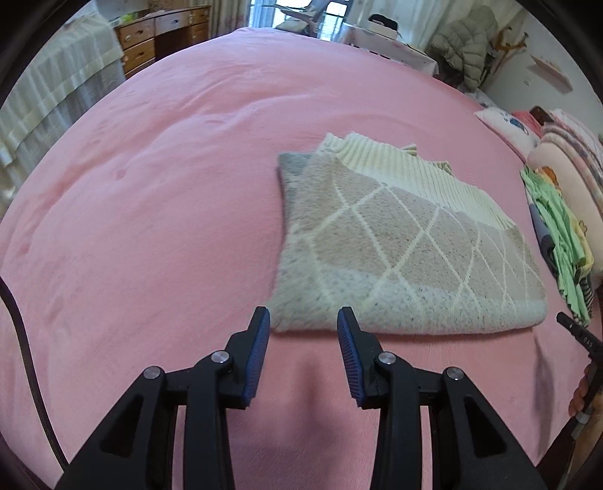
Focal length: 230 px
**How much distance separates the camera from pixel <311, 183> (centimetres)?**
21.4

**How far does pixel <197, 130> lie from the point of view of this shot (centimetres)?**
26.6

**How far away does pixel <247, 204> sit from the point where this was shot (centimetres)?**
22.0

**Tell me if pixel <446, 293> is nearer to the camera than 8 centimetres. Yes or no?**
No

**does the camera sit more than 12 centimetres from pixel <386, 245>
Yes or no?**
Yes

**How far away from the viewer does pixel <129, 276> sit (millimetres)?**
156

